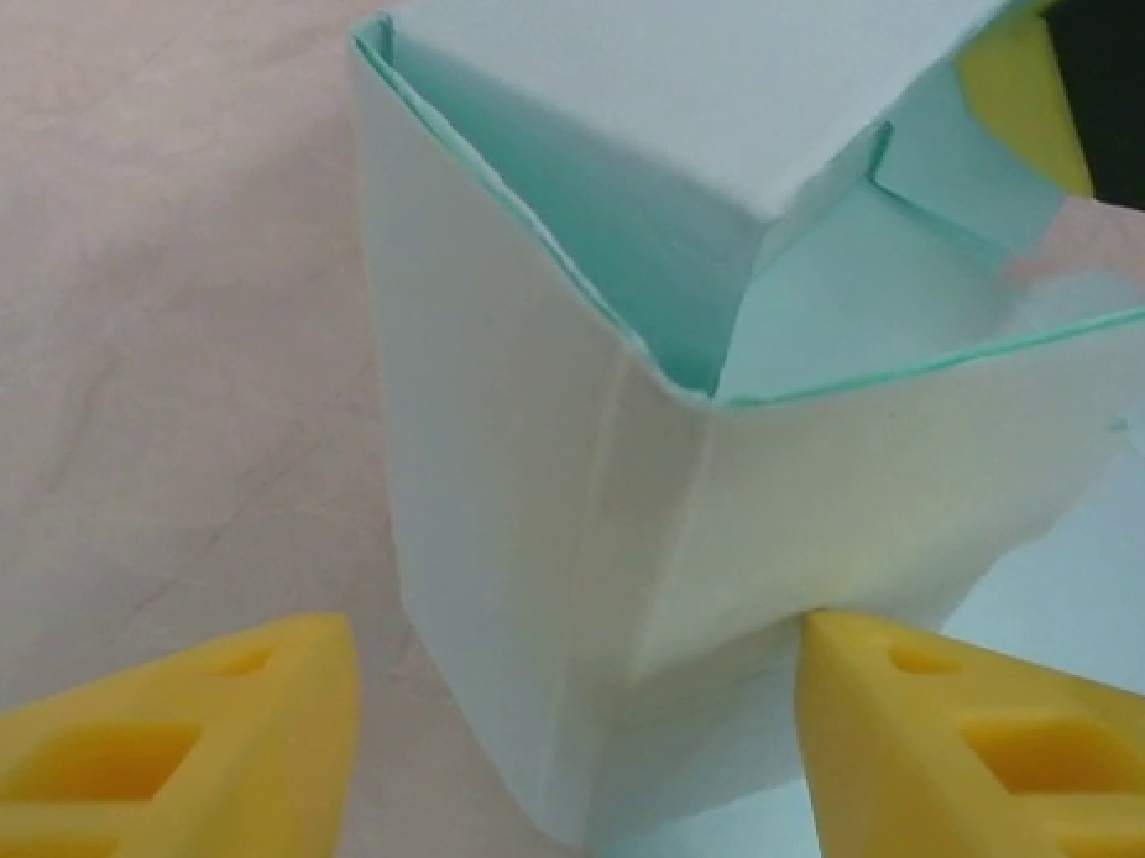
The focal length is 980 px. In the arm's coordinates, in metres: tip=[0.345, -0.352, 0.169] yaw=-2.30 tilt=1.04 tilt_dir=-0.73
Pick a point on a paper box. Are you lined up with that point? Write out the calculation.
Paper box: pixel (782, 23)
Going straight down, the gripper lands at: (574, 822)
Gap right in the image ≈ 0.019 m
Gap up in the image ≈ 0.044 m
Image right, in the arm's axes = (cos(yaw), sin(yaw)) = (cos(-2.30), sin(-2.30)) = (-0.666, -0.746)
Image up, in the arm's axes = (-sin(yaw), cos(yaw)) = (0.746, -0.666)
Move = gap right × image right + gap up × image up = 0.019 × (-0.666, -0.746) + 0.044 × (0.746, -0.666) = (0.020, -0.043) m
Goal = tip + move = (0.345, -0.352) + (0.020, -0.043) = (0.365, -0.395) m
Length of the move = √(0.020² + (-0.043)²) = 0.047 m
Lined up (within 0.02 m)? 0.047 ≥ 0.02, so no
